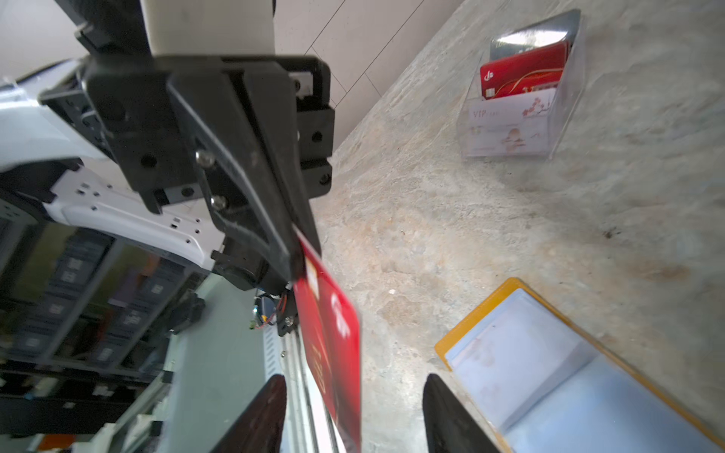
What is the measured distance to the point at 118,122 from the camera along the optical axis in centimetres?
9.6

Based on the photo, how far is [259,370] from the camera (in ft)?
1.473

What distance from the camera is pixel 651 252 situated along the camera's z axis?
197 mm

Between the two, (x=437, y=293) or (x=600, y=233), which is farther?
(x=437, y=293)

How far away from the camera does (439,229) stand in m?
0.335

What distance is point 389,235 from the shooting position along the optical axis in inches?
15.33

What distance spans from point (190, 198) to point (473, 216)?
0.293 meters

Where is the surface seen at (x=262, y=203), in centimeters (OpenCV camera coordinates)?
(-2.8, -1.2, 8.0)

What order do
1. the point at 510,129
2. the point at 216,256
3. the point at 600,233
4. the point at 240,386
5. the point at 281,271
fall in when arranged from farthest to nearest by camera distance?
the point at 240,386, the point at 216,256, the point at 510,129, the point at 600,233, the point at 281,271

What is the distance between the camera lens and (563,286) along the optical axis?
224mm

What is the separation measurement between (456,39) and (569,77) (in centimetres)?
32.1

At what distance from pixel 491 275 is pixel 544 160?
13.7 cm

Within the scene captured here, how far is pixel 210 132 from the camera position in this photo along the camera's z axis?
0.281 ft

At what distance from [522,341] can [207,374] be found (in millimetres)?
605

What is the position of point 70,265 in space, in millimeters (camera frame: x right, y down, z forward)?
(-1950, 135, 1772)

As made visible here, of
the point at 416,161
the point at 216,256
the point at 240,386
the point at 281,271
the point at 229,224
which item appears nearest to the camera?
the point at 281,271

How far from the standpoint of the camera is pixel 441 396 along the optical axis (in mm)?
77

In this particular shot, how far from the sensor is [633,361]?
180mm

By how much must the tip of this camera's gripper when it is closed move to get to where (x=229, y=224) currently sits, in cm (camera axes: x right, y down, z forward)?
(-5.3, -5.9, 2.0)

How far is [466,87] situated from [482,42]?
3.85 inches

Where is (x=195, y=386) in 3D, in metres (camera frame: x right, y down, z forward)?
(-0.349, 0.301, 0.577)

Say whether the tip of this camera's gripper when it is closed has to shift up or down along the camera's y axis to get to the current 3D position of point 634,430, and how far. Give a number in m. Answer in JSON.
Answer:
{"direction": "down", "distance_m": 0.060}

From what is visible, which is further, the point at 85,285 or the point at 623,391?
the point at 85,285

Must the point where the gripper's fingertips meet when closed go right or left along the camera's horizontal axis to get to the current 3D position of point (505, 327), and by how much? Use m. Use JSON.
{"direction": "right", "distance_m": 0.143}

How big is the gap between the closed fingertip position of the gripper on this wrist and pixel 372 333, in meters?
0.249

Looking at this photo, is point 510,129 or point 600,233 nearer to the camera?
point 600,233

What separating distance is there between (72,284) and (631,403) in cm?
276.5
